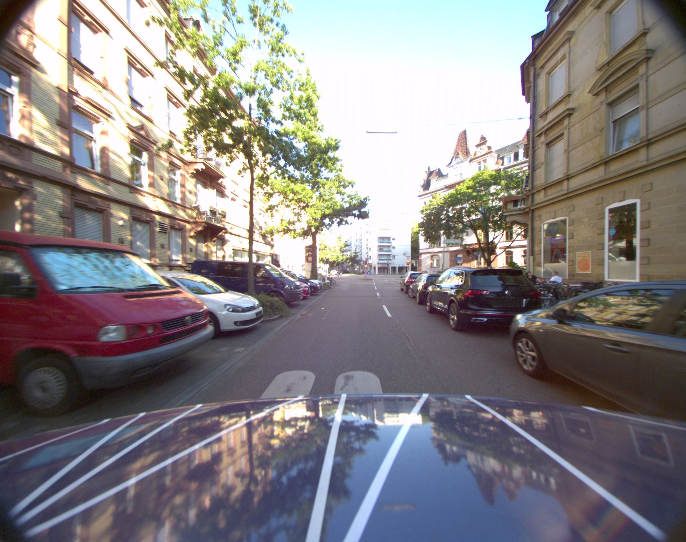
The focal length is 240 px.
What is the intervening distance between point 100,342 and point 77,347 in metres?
0.17

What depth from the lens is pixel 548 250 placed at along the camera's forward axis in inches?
482

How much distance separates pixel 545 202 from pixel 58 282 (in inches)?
638

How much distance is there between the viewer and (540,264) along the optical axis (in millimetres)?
12279

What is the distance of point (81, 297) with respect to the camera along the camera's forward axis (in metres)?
2.78

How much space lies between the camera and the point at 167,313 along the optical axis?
3.32 m

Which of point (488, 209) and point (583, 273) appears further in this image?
point (488, 209)

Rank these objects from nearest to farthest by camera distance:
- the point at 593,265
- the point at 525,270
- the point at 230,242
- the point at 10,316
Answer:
the point at 10,316
the point at 593,265
the point at 525,270
the point at 230,242

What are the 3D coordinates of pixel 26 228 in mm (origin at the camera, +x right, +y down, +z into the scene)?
(-10100, -1435, 7648)

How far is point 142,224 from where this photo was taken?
12.2 m

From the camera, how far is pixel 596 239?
9440 mm

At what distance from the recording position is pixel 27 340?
7.91 ft

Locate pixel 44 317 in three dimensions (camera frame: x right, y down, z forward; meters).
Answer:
(-3.03, 0.44, 2.44)

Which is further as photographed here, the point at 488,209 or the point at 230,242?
the point at 488,209

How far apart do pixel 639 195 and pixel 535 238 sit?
465cm

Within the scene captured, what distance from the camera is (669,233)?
725 cm

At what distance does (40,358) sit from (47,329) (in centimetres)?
29

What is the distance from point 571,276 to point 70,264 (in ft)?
50.4

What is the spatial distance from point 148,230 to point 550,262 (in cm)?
2073

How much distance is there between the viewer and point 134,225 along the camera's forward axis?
38.6ft

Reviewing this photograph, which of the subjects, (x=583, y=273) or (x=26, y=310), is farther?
(x=583, y=273)

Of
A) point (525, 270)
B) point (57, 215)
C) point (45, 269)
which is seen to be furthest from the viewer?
point (525, 270)

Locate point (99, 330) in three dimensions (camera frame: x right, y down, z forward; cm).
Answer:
(-259, 60, 255)
